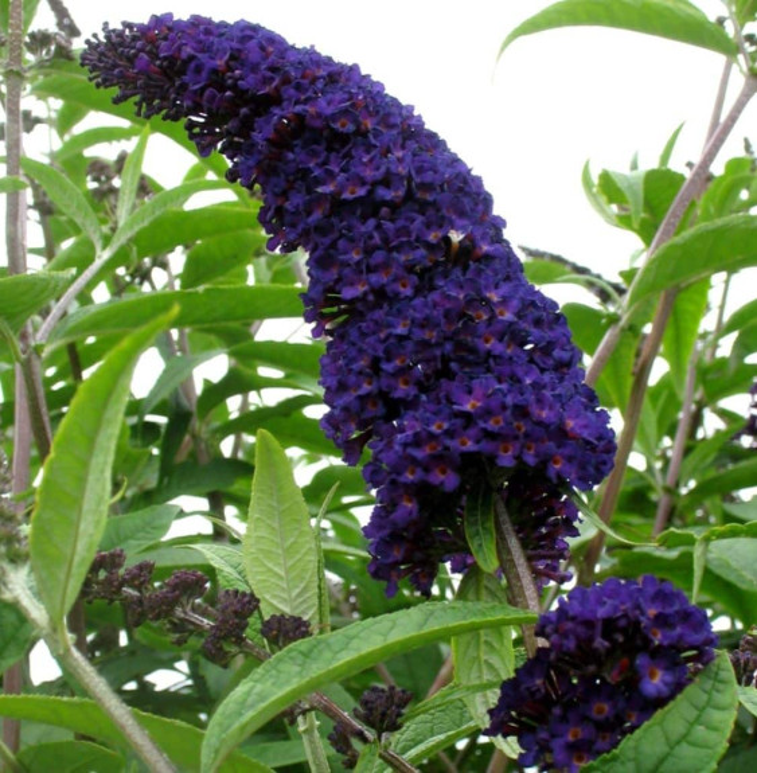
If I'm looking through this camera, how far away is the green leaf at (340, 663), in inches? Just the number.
20.2
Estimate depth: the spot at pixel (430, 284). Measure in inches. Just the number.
24.8
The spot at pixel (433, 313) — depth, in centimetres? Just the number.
60.8
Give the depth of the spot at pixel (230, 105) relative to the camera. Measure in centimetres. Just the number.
67.7
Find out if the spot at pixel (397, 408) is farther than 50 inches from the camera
no
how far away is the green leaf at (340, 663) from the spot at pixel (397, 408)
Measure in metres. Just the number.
0.129
